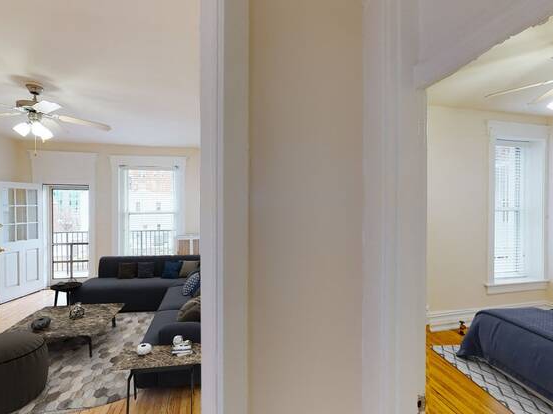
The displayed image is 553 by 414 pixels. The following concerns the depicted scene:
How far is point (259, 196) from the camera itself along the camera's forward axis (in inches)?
28.7

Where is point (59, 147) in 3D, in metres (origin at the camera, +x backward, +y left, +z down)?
(-5.16, 3.86, -1.05)

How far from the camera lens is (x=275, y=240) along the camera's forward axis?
0.75 meters

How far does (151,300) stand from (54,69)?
299 cm

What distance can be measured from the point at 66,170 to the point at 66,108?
224 cm

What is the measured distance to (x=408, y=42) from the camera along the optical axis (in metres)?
0.71

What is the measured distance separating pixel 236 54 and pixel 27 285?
591 centimetres

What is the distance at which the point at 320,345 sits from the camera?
2.56ft

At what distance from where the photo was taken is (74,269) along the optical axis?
5544 millimetres

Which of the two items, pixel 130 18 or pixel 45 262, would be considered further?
pixel 45 262

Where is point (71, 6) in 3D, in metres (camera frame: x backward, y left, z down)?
(-1.63, 1.15, -1.12)

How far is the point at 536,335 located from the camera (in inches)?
87.4

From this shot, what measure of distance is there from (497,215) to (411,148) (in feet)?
13.1

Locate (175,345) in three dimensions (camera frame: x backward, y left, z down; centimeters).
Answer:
(-220, 76, 104)

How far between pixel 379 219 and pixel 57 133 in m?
5.38

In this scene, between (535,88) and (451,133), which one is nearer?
(535,88)

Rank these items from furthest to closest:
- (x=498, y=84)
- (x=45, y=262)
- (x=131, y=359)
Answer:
(x=45, y=262)
(x=498, y=84)
(x=131, y=359)

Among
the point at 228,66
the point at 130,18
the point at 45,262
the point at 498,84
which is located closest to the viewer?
the point at 228,66

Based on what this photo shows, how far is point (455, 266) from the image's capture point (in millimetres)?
3458

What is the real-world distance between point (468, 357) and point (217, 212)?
323 centimetres

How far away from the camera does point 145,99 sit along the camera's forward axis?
3080 mm

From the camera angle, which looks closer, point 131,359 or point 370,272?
point 370,272

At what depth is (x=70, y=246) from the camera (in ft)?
18.0
